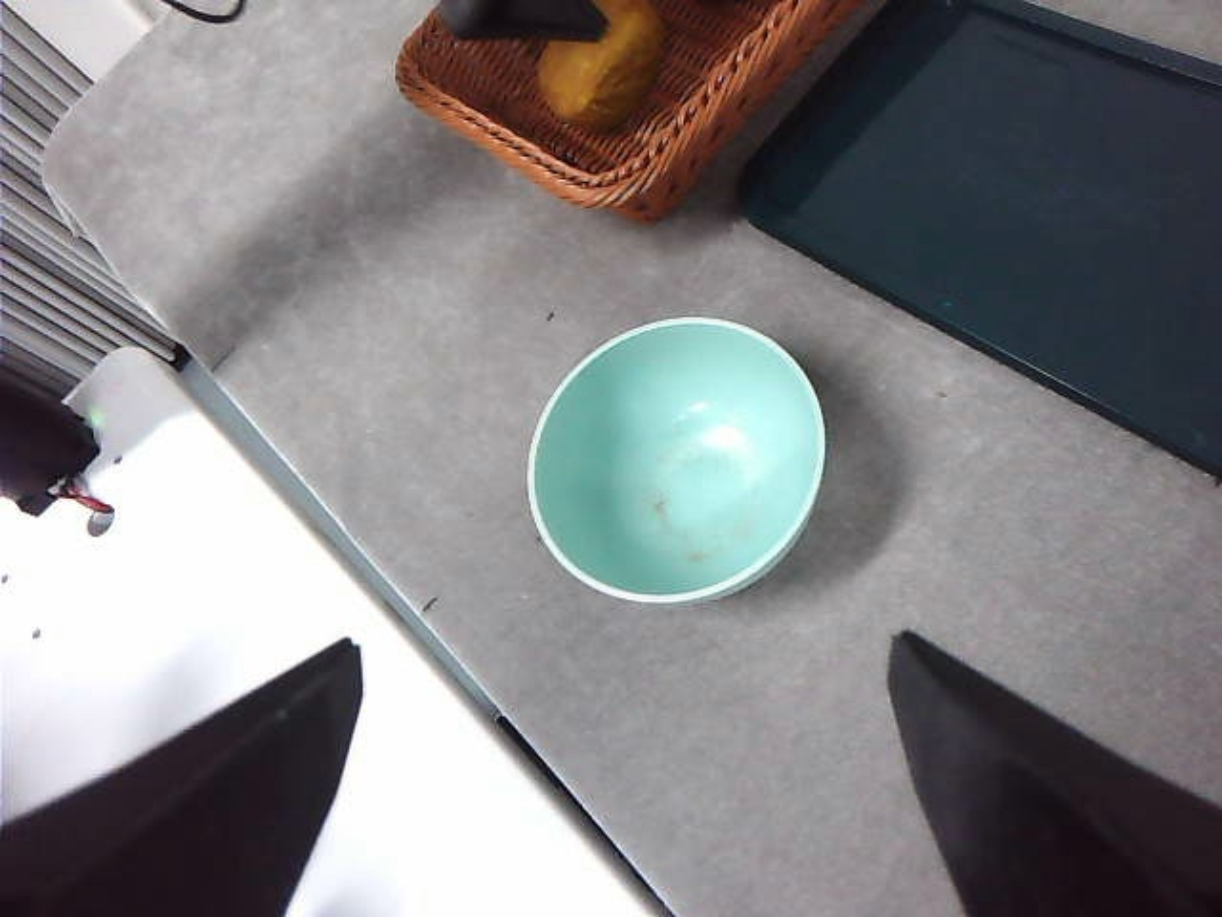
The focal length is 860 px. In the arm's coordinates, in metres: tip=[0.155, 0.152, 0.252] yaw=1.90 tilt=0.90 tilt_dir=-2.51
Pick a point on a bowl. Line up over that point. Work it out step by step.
Bowl: pixel (676, 447)
Where the gripper would land: (847, 806)
Error right in the picture ≈ -0.057 m
Error up in the picture ≈ 0.151 m
Picture right, in the arm's axes = (cos(yaw), sin(yaw)) = (cos(1.90), sin(1.90)) = (-0.323, 0.946)
Picture up, in the arm's axes = (-sin(yaw), cos(yaw)) = (-0.946, -0.323)
Move = error right × picture right + error up × picture up = -0.057 × (-0.323, 0.946) + 0.151 × (-0.946, -0.323) = (-0.124, -0.103) m
Target = tip + move = (0.155, 0.152) + (-0.124, -0.103) = (0.031, 0.049) m
Length of the move = √((-0.124)² + (-0.103)²) = 0.161 m
Lined up before moving (within 0.02 m)? 0.161 ≥ 0.02, so no
